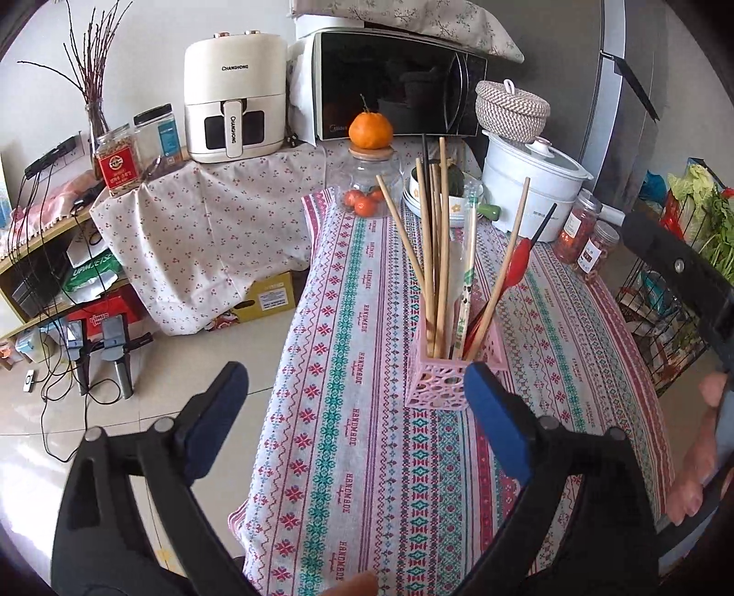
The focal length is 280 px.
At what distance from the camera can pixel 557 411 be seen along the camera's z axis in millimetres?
255

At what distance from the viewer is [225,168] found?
1.698 ft

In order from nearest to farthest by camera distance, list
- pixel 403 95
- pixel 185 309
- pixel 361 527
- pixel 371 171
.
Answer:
1. pixel 361 527
2. pixel 371 171
3. pixel 403 95
4. pixel 185 309

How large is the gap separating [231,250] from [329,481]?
1.866ft

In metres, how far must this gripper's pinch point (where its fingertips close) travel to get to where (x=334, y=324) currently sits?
0.221

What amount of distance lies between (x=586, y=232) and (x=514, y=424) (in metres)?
0.537

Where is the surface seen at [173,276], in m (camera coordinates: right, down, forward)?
(-0.407, -0.027, 0.542)

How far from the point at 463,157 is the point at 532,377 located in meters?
0.666

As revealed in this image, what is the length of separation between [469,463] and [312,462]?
6.08 inches

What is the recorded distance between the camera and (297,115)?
0.551 m

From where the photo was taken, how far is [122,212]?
446 mm

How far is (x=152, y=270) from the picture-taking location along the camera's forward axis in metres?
0.534

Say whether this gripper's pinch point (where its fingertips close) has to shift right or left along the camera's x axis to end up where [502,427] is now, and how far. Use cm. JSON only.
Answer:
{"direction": "right", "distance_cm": 4.6}

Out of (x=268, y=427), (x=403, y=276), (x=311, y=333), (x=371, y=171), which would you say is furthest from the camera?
(x=371, y=171)

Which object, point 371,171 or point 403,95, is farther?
point 403,95

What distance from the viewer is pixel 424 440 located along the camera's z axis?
9.74 inches

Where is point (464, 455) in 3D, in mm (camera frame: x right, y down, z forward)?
(111, 168, 233)

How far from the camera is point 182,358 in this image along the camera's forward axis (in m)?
0.634

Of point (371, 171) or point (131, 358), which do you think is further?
point (131, 358)

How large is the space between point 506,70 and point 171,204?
3.289 feet

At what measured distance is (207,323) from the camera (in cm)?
62.0

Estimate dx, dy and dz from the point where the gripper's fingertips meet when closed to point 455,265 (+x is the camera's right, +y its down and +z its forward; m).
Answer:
(0.090, -0.055, 0.110)

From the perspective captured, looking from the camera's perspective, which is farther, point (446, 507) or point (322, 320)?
point (322, 320)

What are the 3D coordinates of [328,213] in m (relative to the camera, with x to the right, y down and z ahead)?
(-0.052, -0.151, 0.555)

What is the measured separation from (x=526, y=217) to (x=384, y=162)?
292 mm

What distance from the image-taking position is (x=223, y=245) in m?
0.616

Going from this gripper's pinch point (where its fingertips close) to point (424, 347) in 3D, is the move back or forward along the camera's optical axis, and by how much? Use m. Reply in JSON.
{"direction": "forward", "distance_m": 0.084}
